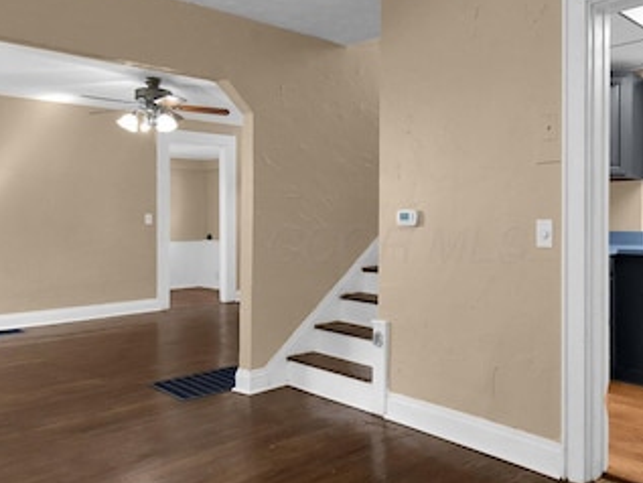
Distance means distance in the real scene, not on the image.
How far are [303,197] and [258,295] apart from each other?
0.76 m

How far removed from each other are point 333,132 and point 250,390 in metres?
1.92

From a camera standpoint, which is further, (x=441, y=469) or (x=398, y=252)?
(x=398, y=252)

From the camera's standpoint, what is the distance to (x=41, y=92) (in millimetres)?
6475

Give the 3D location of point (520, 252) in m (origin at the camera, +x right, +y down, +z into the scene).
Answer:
(0.95, 0.05, 2.78)

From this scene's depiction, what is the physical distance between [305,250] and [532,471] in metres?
2.23

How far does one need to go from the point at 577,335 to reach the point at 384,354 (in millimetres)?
1218

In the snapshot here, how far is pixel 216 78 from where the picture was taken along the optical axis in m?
3.91

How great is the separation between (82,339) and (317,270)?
276 cm

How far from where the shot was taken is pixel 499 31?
2.85 metres

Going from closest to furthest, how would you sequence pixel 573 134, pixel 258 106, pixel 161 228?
pixel 573 134, pixel 258 106, pixel 161 228

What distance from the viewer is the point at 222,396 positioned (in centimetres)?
404

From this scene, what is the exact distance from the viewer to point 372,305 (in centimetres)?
427

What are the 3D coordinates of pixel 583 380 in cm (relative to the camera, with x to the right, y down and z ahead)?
(115, 61, 254)

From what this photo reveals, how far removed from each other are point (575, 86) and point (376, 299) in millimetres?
2204

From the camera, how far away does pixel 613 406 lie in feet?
11.6

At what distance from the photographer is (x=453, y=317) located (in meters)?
3.12

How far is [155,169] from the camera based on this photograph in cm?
762

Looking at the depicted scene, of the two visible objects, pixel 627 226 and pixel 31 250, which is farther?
pixel 31 250

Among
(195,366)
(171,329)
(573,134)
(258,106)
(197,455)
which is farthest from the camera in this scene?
(171,329)

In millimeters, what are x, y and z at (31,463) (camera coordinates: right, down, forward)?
(-1343, 1050, 3068)

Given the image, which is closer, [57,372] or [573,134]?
[573,134]

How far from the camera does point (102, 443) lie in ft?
10.8
